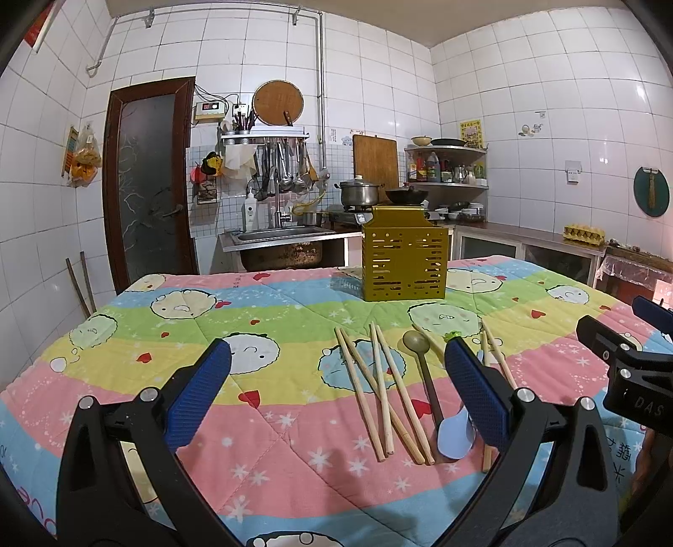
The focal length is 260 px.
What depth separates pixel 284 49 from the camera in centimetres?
141.4

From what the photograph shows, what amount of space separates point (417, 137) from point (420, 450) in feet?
7.483

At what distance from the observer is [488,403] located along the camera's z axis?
0.064 m

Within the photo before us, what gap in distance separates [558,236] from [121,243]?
115.16 inches

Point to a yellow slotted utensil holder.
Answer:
(403,264)

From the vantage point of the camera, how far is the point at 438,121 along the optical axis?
7.265ft

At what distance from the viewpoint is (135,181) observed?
123.9cm

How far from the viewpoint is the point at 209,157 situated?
1.326 m

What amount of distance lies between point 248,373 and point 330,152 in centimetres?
181.4

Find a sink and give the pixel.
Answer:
(277, 235)

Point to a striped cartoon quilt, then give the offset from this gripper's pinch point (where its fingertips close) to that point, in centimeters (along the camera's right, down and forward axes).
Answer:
(261, 404), offset (-6.9, 9.1, 8.0)

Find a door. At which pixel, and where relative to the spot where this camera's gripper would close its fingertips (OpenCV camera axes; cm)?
(145, 185), offset (-122.7, -56.6, 114.8)

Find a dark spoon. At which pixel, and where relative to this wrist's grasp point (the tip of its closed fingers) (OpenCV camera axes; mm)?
(422, 366), offset (94, 72, 128)

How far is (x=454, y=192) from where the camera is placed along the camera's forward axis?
7.372 ft

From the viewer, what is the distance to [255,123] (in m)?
1.482

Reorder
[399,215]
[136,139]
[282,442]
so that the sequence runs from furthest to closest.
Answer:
1. [136,139]
2. [399,215]
3. [282,442]

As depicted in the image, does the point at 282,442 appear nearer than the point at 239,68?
Yes

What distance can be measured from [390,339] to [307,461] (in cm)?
19.6

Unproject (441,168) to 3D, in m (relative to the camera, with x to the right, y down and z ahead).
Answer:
(0.917, -0.867, 2.032)

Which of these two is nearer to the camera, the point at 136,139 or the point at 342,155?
the point at 136,139

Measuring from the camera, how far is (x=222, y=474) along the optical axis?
12.9 centimetres

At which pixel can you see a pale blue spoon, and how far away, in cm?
[454,433], 16.3 cm

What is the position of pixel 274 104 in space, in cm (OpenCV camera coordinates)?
(-42.8, -112.4, 150.0)
